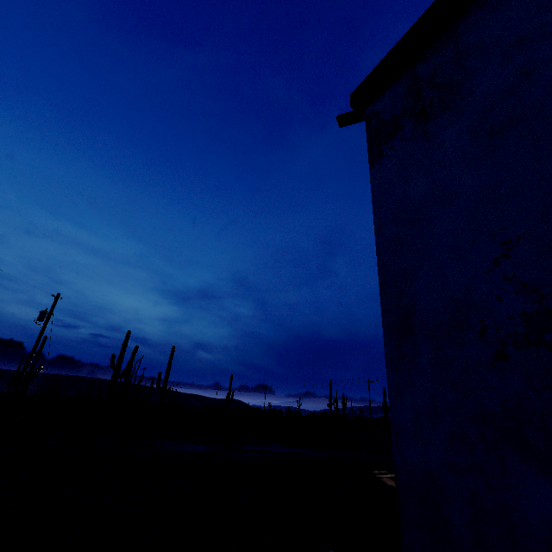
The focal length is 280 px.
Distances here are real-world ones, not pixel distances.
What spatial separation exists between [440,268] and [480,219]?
0.30m

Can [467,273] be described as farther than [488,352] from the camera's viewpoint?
Yes

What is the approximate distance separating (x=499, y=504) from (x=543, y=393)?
44 cm

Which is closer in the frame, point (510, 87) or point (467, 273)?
point (467, 273)

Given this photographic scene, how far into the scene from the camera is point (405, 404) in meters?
1.42

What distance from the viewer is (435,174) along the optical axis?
1.67 m

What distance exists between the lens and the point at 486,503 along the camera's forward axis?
1.05 metres

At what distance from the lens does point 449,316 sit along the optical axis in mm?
1358

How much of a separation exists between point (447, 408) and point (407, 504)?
19.0 inches

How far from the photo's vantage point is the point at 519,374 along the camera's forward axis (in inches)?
42.3

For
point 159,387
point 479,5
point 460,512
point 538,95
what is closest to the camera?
point 460,512

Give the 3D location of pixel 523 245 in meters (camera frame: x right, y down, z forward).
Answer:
(1.07, -0.13, 1.19)

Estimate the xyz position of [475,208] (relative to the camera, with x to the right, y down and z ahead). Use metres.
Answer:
(1.02, -0.35, 1.41)

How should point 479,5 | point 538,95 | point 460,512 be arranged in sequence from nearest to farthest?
point 460,512 < point 538,95 < point 479,5

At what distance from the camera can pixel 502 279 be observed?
1.22 metres

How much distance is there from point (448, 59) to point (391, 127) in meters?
0.49

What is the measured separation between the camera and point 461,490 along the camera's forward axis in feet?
3.67

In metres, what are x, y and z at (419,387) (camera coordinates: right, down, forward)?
(0.72, 0.56, 1.38)

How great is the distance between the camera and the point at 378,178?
2.10 meters

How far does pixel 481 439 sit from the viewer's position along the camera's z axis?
3.65ft

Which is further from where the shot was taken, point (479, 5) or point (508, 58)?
point (479, 5)

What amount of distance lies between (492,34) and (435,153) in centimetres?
71

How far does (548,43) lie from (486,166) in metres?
0.62
